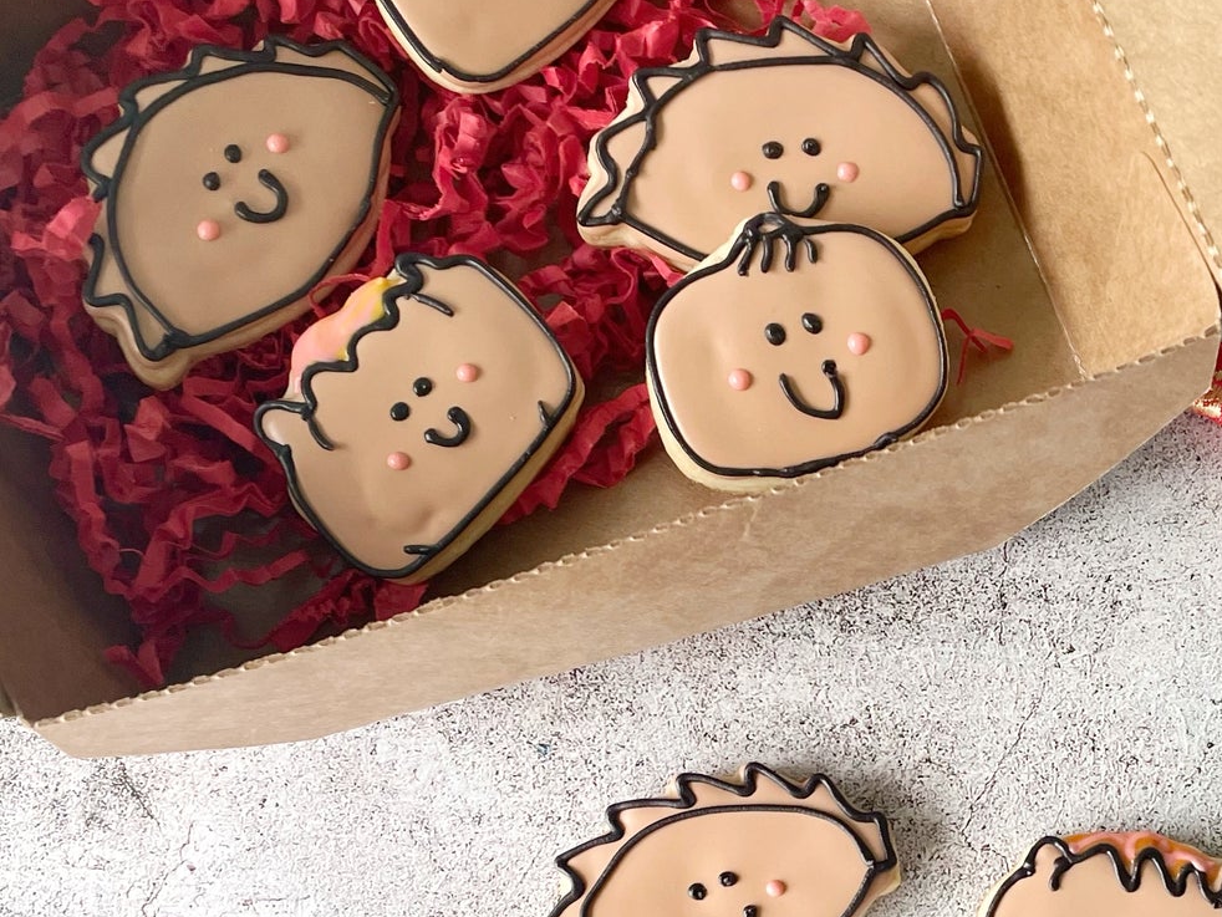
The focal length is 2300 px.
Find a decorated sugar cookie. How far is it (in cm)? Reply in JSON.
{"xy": [780, 146], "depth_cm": 44.0}
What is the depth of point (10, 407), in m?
0.438
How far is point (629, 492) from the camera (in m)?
0.457
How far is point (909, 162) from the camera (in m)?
0.439
